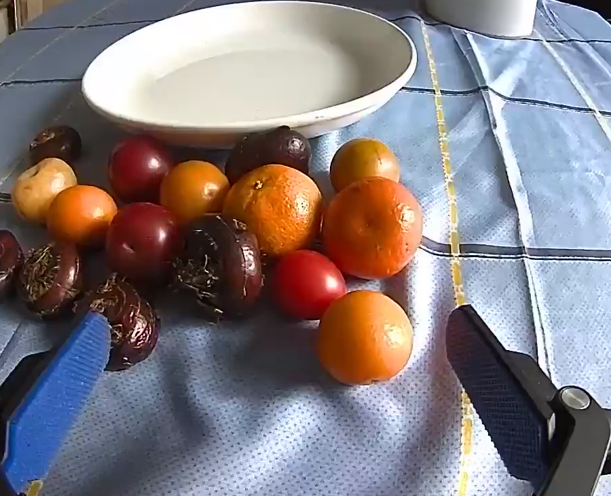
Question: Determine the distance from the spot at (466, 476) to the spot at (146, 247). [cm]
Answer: 16.0 centimeters

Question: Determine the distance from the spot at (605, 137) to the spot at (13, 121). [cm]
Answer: 51.9 centimeters

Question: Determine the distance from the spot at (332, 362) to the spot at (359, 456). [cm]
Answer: 3.8 centimeters

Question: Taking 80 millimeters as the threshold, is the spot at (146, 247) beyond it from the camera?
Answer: Yes

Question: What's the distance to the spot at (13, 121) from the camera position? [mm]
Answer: 309 millimeters

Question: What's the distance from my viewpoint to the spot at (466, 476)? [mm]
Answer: 130 millimeters

